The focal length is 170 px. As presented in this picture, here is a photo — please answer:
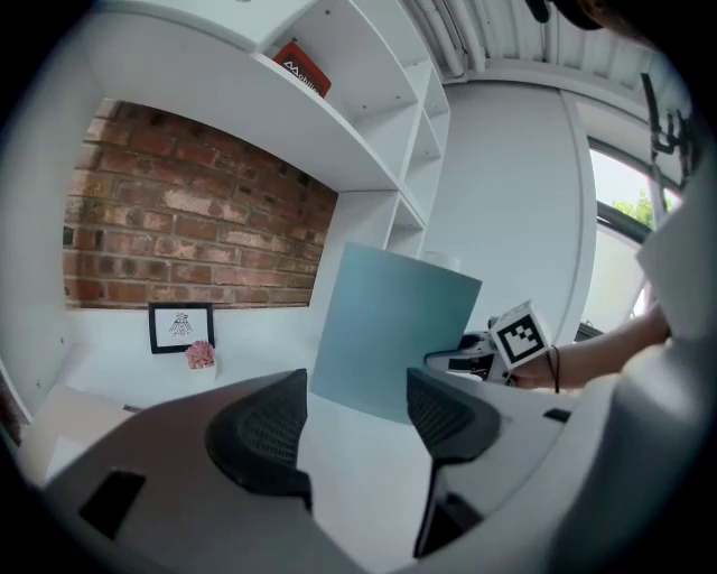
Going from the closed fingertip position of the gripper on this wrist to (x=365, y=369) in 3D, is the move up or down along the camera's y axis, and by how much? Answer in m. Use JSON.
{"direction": "down", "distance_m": 0.100}

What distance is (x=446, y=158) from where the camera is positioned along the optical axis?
0.874m

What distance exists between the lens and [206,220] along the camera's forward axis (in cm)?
33.2

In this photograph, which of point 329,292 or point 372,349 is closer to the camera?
point 372,349

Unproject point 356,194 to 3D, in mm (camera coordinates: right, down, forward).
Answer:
(-1, -288, 489)

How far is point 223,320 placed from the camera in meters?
0.375

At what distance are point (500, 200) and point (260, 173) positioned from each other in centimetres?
112.7

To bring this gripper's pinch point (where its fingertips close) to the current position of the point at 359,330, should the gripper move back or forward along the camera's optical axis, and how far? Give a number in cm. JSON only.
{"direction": "forward", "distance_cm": 17.6}

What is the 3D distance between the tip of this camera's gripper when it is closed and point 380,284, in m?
0.171

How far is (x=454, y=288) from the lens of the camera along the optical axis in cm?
24.4

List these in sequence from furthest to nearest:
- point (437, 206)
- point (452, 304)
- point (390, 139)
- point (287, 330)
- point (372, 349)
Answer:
point (437, 206) → point (287, 330) → point (390, 139) → point (372, 349) → point (452, 304)

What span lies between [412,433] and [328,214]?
718mm

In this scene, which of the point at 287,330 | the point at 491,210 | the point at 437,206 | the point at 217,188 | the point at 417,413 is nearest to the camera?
the point at 417,413

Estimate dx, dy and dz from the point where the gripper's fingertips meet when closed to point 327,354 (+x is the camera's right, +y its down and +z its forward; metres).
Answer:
(-0.064, 0.076, 0.196)

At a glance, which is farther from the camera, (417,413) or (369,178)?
(369,178)

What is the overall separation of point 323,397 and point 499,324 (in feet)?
1.112

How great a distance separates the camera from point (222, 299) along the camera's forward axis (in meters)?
0.424

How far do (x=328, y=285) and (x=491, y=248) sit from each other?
860mm

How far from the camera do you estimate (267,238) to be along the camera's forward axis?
1.576 ft

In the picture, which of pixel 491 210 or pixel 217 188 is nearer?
pixel 217 188

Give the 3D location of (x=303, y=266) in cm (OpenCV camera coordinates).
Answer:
(-20.4, -7.8, 61.9)

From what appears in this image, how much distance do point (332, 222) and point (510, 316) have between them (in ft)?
1.750

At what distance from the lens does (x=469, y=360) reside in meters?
0.216

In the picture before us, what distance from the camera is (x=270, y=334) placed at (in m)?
0.487

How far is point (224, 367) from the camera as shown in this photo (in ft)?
0.968

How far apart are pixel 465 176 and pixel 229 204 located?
3.883ft

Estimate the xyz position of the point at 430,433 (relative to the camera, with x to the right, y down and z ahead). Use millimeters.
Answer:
(35, 70, 62)
